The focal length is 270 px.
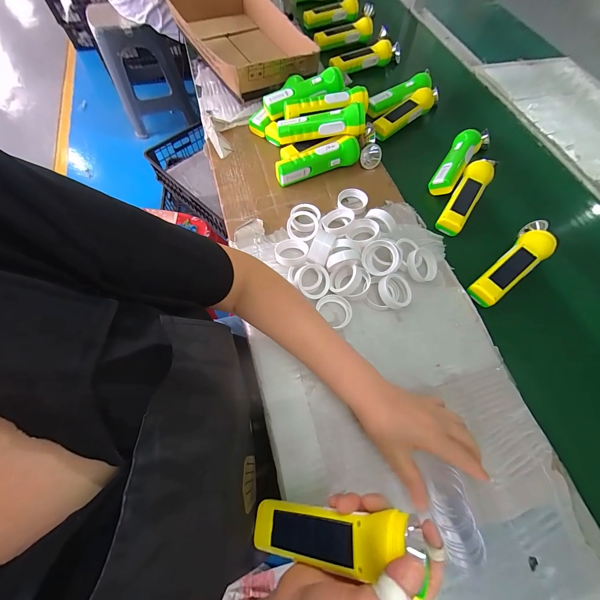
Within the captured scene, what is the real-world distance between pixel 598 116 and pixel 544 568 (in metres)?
0.775

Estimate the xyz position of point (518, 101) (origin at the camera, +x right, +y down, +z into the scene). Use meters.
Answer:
(0.460, -0.418, 0.564)

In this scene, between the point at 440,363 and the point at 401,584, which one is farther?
the point at 440,363

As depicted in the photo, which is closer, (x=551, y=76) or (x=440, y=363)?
(x=440, y=363)

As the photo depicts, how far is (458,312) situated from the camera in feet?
1.309

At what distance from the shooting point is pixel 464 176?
471 mm

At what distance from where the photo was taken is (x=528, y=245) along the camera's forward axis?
406mm

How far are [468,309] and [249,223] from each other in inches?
14.72

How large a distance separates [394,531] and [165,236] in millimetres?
303

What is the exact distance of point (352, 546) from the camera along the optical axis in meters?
0.221

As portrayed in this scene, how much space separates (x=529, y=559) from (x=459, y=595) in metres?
0.084

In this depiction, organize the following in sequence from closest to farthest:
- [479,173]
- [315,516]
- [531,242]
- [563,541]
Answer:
[315,516]
[563,541]
[531,242]
[479,173]

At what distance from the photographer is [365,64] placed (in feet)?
2.031

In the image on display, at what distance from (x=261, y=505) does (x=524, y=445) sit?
0.318 meters

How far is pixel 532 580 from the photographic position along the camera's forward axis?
276 millimetres

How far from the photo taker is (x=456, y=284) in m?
0.418

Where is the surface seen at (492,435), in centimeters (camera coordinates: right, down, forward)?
(23.6, 16.6, 32.9)

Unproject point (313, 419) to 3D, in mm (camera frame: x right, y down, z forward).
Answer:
(17, 151, 339)

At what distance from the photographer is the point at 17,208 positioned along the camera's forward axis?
0.435 ft

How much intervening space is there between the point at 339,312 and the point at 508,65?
0.717 m

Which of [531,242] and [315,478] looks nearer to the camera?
[315,478]

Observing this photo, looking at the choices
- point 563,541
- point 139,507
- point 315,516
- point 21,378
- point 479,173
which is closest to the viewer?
point 21,378

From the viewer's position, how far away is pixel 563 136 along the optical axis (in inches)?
20.56
